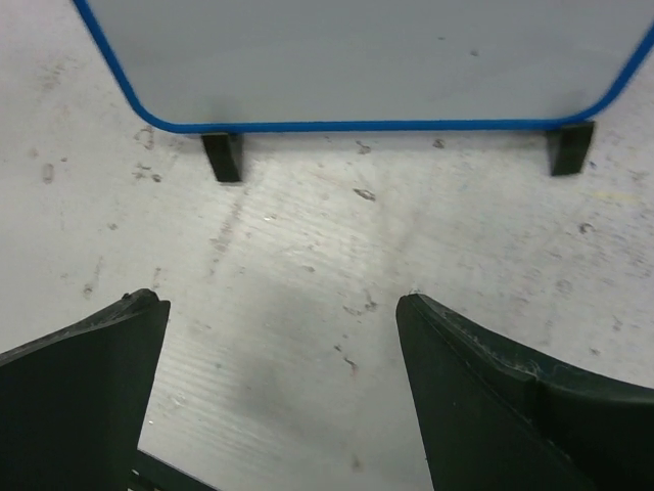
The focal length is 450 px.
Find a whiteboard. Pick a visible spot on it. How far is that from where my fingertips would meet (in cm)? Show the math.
Where the fingertips would meet: pixel (280, 299), depth: about 14.9 cm
Whiteboard: pixel (227, 65), depth: about 18.2 cm
Forward = object depth - fingertip depth = 18.2 - 14.9 = 3.3 cm
Right of the fingertips: about -2.2 cm
Down from the fingertips: about -9.2 cm
Distance = sqrt(forward^2 + right^2 + down^2) = sqrt(3.3^2 + (-2.2)^2 + (-9.2)^2) = 10.0 cm
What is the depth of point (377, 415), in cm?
20.2
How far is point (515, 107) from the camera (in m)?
0.192
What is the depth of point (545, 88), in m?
0.181
